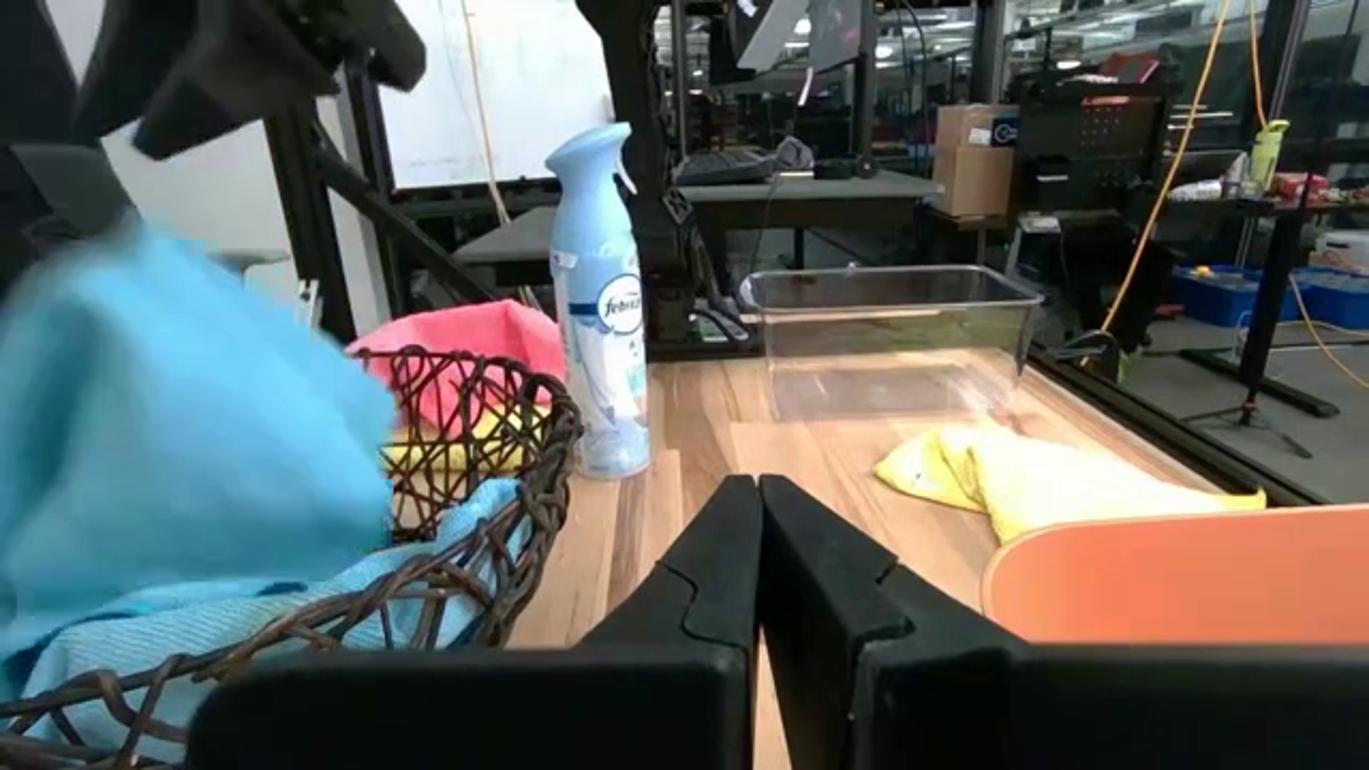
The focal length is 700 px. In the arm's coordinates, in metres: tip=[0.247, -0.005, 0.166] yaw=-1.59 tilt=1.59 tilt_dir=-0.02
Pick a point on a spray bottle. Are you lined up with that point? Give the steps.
Spray bottle: at (595, 300)
Spot straight below the gripper: below the picture
Offset right in the picture: about -0.079 m
Offset up in the picture: about 0.363 m
Picture right, in the arm's axes = (cos(yaw), sin(yaw)) = (cos(-1.59), sin(-1.59)) = (-0.019, -1.000)
Picture up, in the arm's axes = (-sin(yaw), cos(yaw)) = (1.000, -0.019)
Move = offset right * picture right + offset up * picture up = -0.079 * (-0.019, -1.000) + 0.363 * (1.000, -0.019) = (0.365, 0.072) m
Goal = tip + move = (0.247, -0.005) + (0.365, 0.072) = (0.612, 0.067) m
Distance to move = sqrt(0.365^2 + 0.072^2) = 0.372 m
Lined up (within 0.02 m)? 0.372 >= 0.02, so no
